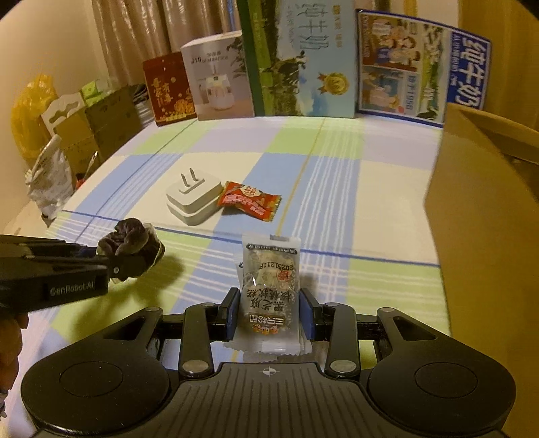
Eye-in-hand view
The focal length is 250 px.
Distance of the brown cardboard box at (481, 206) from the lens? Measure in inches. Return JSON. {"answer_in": 5.0}
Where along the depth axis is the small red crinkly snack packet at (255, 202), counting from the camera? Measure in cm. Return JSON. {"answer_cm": 27.7}
